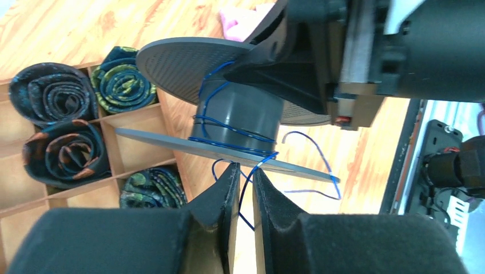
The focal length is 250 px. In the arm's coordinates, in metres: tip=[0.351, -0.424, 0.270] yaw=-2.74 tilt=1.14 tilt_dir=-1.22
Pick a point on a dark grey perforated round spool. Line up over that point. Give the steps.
Dark grey perforated round spool: pixel (175, 60)
Where the gripper would land: (228, 191)
Error right in the image ≈ -0.051 m
Error up in the image ≈ 0.080 m
Image right, in the arm's axes = (cos(yaw), sin(yaw)) = (cos(-2.74), sin(-2.74)) = (-0.920, -0.391)
Image up, in the arm's axes = (-sin(yaw), cos(yaw)) = (0.391, -0.920)
Move = error right × image right + error up × image up = -0.051 × (-0.920, -0.391) + 0.080 × (0.391, -0.920) = (0.078, -0.054) m
Goal = tip + move = (0.351, -0.424) + (0.078, -0.054) = (0.429, -0.478) m
Length of the move = √(0.078² + (-0.054)²) = 0.095 m
Lined up already (within 0.02 m)? 0.095 ≥ 0.02, so no
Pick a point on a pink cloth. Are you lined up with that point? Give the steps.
Pink cloth: pixel (241, 20)
Where the gripper would land: (228, 191)
Error right in the image ≈ 0.010 m
Error up in the image ≈ 0.285 m
Image right, in the arm's axes = (cos(yaw), sin(yaw)) = (cos(-2.74), sin(-2.74)) = (-0.920, -0.391)
Image up, in the arm's axes = (-sin(yaw), cos(yaw)) = (0.391, -0.920)
Move = error right × image right + error up × image up = 0.010 × (-0.920, -0.391) + 0.285 × (0.391, -0.920) = (0.102, -0.266) m
Goal = tip + move = (0.351, -0.424) + (0.102, -0.266) = (0.453, -0.690) m
Length of the move = √(0.102² + (-0.266)²) = 0.285 m
Lined up (within 0.02 m)? 0.285 ≥ 0.02, so no
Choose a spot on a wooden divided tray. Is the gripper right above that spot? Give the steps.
Wooden divided tray: pixel (127, 154)
Where the gripper would land: (228, 191)
Error right in the image ≈ -0.157 m
Error up in the image ≈ 0.050 m
Image right, in the arm's axes = (cos(yaw), sin(yaw)) = (cos(-2.74), sin(-2.74)) = (-0.920, -0.391)
Image up, in the arm's axes = (-sin(yaw), cos(yaw)) = (0.391, -0.920)
Move = error right × image right + error up × image up = -0.157 × (-0.920, -0.391) + 0.050 × (0.391, -0.920) = (0.164, 0.015) m
Goal = tip + move = (0.351, -0.424) + (0.164, 0.015) = (0.515, -0.409) m
Length of the move = √(0.164² + 0.015²) = 0.165 m
Lined up (within 0.02 m)? 0.165 ≥ 0.02, so no
